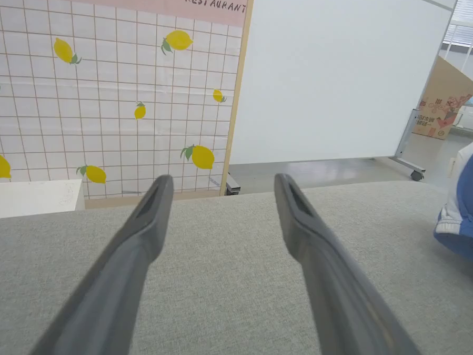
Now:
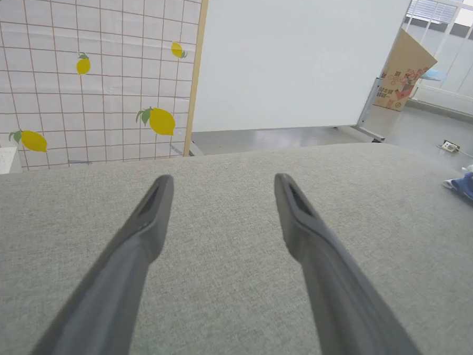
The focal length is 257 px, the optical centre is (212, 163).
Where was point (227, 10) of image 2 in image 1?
[262, 57]
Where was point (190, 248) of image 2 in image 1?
[237, 274]
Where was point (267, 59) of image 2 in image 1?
[299, 97]
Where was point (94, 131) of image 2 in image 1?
[145, 166]
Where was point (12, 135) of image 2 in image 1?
[79, 169]
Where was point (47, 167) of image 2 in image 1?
[103, 196]
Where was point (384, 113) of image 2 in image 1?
[426, 142]
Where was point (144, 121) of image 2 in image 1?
[188, 157]
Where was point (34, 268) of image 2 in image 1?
hidden
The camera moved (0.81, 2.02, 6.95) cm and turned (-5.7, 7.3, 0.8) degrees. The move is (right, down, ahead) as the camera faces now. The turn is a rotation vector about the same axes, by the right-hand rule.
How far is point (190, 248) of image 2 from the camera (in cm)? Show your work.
Match in image 1: (237, 274)
Lens distortion: small
With the camera's turn undone = (237, 274) rotated by (5.7, -7.3, -0.8) degrees = (205, 244)
Shift in x = 205 - 190 = 15 px
Pixels from centre = 205 - 212 = -7 px
Depth = (focal length * move right - pixels from centre * move ahead) / shift = (257 * 0.81 - (-7) * 6.95) / 15 = (208.17 - (-48.65)) / 15 = 256.82 / 15 = 17.1 cm
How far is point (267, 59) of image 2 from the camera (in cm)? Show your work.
Match in image 1: (299, 97)
Lens distortion: small
With the camera's turn undone = (299, 97) rotated by (5.7, -7.3, -0.8) degrees = (265, 71)
Shift in y = 71 - 59 = 12 px
Pixels from centre = 71 - 163 = -92 px
Depth = (focal length * move down - pixels from centre * move ahead) / shift = (257 * 2.02 - (-92) * 6.95) / 12 = (519.14 - (-639.4)) / 12 = 1158.54 / 12 = 96.5 cm
